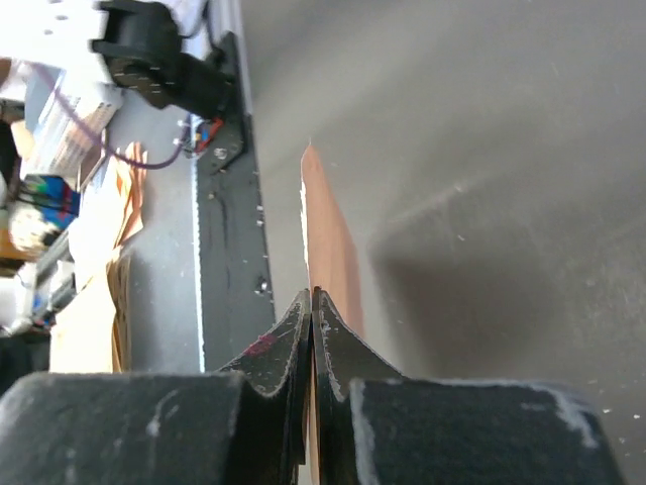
- whats closer to the camera point (66, 83) or point (394, 351)
Tell me briefly.
- Point (394, 351) is in front.
- whats closer to the camera point (395, 90) or point (125, 287)
Tell me briefly.
- Point (395, 90) is in front.
- whats closer to the camera point (479, 140) or point (220, 165)
Tell me briefly.
- Point (479, 140) is in front.
- Straight-line distance, point (394, 351) to point (395, 90)? Tell me briefly.
- My estimate is 8 in.
- Estimate the camera's range to point (235, 365). Tell me briefly.
- That's 3 in.
- Between point (479, 140) and point (66, 83), what's the distance? Tell me briefly.
- 30 in or so.
- Calculate the distance from point (125, 287) to point (220, 165). Tell me briefly.
- Looks like 10 in.
